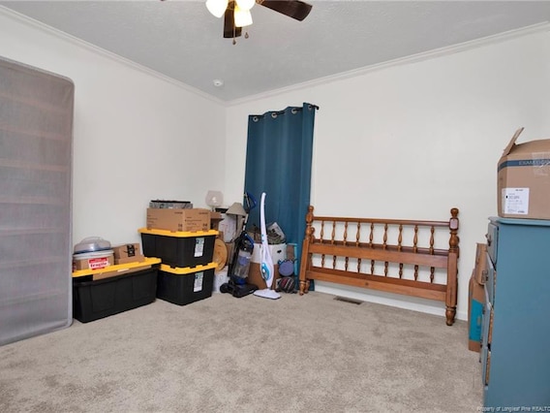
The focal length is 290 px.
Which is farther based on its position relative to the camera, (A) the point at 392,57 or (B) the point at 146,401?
(A) the point at 392,57

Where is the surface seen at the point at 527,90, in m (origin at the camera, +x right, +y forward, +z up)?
(2.03, 2.37, 0.93)

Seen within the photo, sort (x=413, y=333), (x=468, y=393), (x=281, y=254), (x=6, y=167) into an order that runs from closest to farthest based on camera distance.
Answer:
(x=468, y=393), (x=6, y=167), (x=413, y=333), (x=281, y=254)

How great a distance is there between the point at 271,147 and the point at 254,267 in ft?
4.90

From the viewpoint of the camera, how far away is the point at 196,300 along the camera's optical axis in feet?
9.43

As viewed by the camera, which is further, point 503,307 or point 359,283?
point 359,283

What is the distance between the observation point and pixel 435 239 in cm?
272

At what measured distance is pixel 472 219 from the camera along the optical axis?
255 cm

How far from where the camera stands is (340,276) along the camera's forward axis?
2990mm

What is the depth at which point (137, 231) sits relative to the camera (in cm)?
308

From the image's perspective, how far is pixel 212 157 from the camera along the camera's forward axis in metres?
3.98

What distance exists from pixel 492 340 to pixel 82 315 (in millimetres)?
2653

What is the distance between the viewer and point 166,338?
203 cm

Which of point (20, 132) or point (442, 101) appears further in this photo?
point (442, 101)

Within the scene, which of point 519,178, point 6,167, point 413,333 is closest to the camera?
point 519,178

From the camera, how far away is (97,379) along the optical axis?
1545mm

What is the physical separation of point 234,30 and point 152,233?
200cm

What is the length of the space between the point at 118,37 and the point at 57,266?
6.53 ft

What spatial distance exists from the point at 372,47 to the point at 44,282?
3269 millimetres

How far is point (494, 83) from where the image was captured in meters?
2.49

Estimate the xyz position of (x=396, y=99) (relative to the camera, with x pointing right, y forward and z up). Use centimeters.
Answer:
(121, 292, 107)

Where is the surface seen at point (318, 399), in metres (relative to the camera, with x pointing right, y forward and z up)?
(0.21, 1.44, -0.96)

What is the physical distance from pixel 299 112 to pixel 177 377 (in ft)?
9.57
